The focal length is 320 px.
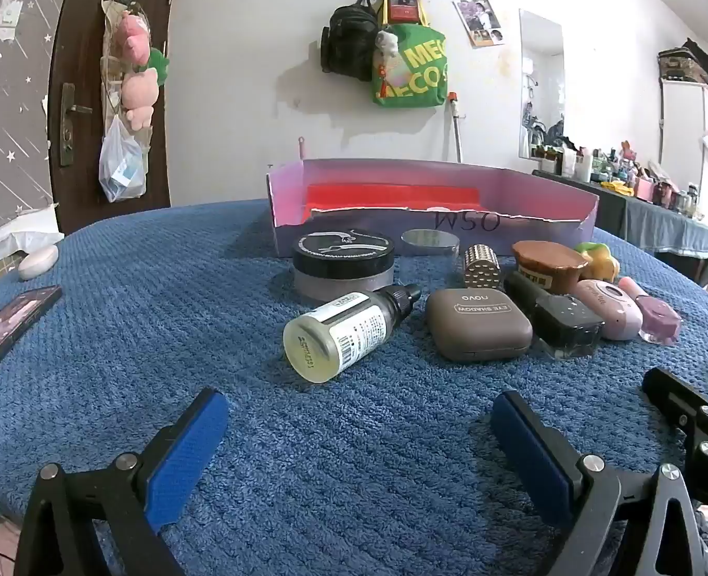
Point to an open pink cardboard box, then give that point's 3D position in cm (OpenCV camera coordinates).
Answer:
(543, 230), at (16.9, -5.3, 25.0)

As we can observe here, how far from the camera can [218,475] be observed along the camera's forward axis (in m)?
0.08

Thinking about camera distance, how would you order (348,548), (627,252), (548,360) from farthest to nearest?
(627,252), (548,360), (348,548)

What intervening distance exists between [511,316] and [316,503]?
0.12 meters

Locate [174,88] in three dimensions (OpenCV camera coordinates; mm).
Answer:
(-849, -957, 1132)

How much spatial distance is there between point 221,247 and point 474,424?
0.27 meters

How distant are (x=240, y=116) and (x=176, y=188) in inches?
18.40

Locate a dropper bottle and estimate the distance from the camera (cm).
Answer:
(345,329), 12.3 cm

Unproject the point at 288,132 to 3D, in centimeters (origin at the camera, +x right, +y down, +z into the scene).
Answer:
(-29.1, -69.9, 130.1)

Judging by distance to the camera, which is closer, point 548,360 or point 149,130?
point 548,360

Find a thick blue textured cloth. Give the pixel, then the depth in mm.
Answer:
(163, 334), 154 mm

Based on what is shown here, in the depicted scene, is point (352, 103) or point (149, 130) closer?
point (149, 130)

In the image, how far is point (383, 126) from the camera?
1.32 meters

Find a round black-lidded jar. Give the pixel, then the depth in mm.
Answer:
(343, 264), 174 mm

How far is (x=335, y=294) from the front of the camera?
182 millimetres

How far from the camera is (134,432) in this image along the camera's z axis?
0.09 meters

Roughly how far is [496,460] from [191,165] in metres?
1.61

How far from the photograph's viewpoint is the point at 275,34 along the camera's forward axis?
108.1cm

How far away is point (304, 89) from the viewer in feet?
4.00

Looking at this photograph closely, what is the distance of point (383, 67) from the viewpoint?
1.05 m

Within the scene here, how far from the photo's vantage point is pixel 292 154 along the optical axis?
1349 mm

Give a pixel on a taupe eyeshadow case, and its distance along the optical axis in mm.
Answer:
(478, 324), 135 mm
